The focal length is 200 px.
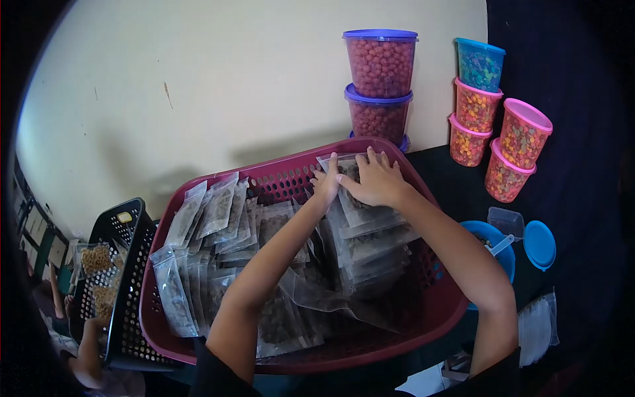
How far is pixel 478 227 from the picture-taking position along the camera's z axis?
1.200 ft

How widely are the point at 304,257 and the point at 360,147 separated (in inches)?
10.67

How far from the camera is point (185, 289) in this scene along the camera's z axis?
0.277m

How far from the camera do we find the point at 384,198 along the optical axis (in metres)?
0.258

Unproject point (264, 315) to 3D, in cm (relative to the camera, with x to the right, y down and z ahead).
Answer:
(-9.8, 20.6, 28.6)

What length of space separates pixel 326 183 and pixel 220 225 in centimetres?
21.3

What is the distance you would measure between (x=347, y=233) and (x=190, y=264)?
31.4 cm

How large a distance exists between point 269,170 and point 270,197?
8.5 centimetres

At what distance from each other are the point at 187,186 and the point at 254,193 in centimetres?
18.1

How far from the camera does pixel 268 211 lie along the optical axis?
1.651 ft

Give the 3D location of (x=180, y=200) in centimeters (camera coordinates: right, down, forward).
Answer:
(-35.2, 2.1, 41.5)

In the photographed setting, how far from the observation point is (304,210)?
31.3 cm

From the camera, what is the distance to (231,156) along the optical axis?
809mm

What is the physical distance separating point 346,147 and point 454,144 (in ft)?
1.942

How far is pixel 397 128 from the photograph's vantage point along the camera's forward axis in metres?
0.556

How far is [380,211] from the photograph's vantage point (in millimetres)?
315

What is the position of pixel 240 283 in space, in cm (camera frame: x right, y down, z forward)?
(-10.0, 11.0, 21.5)

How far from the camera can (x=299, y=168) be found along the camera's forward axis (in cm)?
48.4
